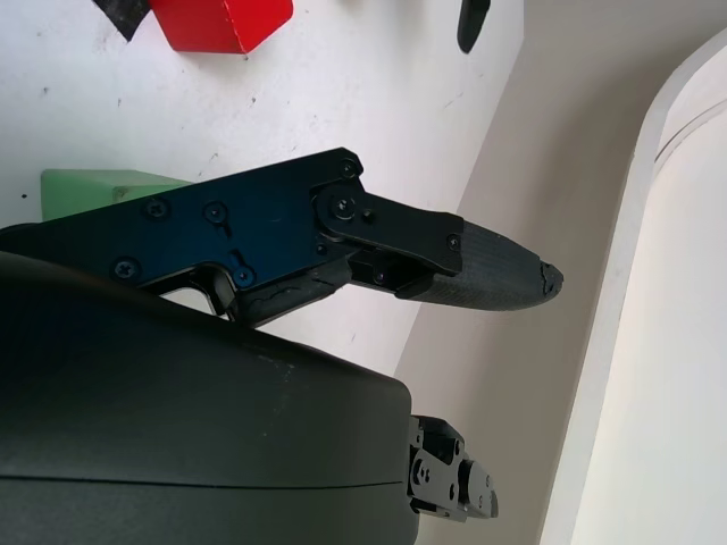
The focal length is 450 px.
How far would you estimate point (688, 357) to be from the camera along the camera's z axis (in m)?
0.772

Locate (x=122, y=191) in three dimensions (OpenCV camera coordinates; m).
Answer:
(-0.098, -0.032, 0.173)

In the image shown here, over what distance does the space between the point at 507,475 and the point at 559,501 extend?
0.087m

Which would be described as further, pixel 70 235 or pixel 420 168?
pixel 420 168

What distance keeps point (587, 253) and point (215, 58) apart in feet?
2.336

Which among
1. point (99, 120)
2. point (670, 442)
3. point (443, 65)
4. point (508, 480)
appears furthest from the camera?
point (670, 442)

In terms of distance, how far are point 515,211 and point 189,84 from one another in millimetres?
659

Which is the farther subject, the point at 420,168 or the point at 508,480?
the point at 508,480

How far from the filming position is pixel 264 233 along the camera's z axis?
0.273 feet

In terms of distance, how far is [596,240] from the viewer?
0.793 metres

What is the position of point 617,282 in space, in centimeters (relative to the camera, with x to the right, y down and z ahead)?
(37.7, 1.3, 68.5)

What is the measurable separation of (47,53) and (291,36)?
0.537 feet

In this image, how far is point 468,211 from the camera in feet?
2.586

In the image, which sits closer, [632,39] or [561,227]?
[561,227]

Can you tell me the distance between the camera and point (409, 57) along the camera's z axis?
475 millimetres

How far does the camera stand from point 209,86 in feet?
0.843

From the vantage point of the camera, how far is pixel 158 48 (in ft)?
0.733

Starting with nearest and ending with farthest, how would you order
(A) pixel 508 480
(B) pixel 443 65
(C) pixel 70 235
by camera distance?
(C) pixel 70 235, (B) pixel 443 65, (A) pixel 508 480

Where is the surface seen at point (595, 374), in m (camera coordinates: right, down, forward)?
(0.323, 0.145, 0.643)

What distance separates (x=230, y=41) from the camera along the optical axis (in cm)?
20.9

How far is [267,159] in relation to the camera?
31.7 cm

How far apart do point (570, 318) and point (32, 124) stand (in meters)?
0.743

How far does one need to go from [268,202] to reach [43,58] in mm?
168
